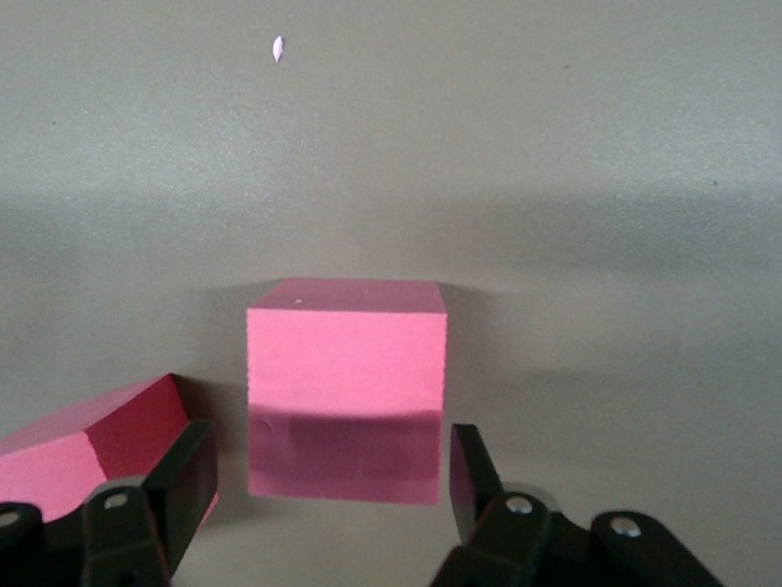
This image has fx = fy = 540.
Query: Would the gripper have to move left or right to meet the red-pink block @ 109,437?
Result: Left.
